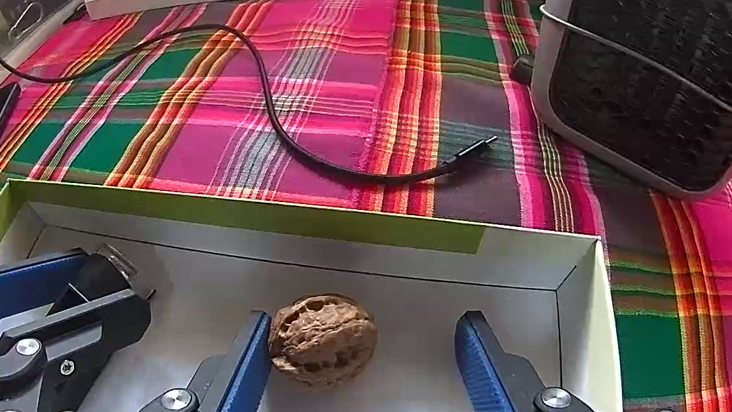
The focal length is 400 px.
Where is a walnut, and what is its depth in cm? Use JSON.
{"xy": [322, 341], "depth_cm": 10.4}
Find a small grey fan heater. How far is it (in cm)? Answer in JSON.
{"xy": [670, 41], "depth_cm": 11.0}
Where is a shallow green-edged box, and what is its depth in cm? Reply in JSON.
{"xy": [247, 213], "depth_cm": 12.5}
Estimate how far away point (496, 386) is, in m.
0.08
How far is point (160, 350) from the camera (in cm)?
12.5
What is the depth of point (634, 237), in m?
0.15
